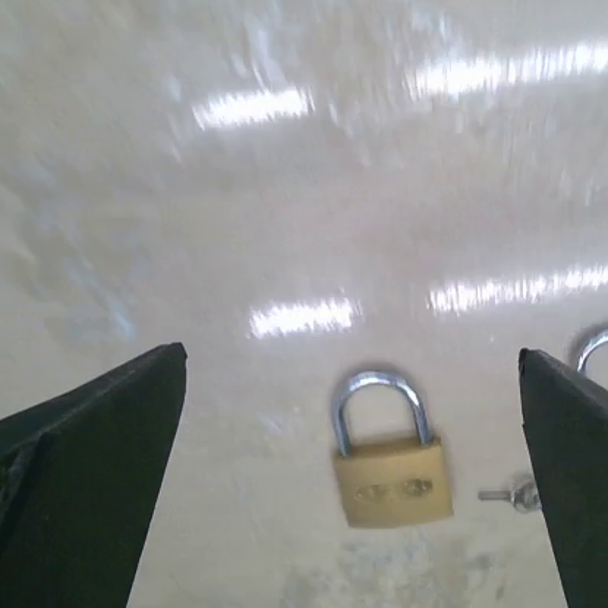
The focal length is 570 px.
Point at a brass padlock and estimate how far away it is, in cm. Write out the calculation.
Position in the image: (393, 482)
Edges: (371, 373), (401, 525)
Size in pixels = √((401 - 371)² + (525 - 373)²) = 155 px
Real size ≈ 9.7 cm
Distance from the camera = focal length × real size / size in pixels = 570 × 9.7 / 155 = 35.7 cm
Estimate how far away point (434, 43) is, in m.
0.303
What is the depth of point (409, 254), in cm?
32.9
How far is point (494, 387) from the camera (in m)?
0.348
